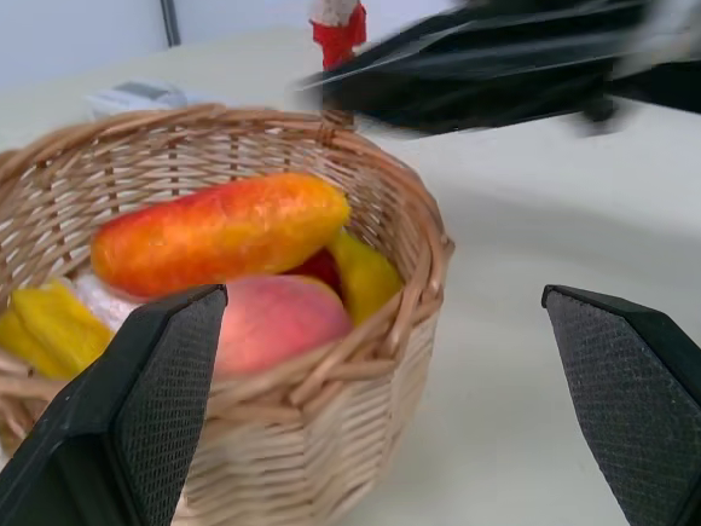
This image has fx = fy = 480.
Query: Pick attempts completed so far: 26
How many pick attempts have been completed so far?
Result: 26 pick attempts
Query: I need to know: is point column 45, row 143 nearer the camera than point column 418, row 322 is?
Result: No
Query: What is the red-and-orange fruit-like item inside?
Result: A basket
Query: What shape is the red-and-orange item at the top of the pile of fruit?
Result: Elongated with rounded ends
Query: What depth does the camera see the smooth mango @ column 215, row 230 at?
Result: ~20.0 cm
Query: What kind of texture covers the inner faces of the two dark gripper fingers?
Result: A fine mesh-like texture
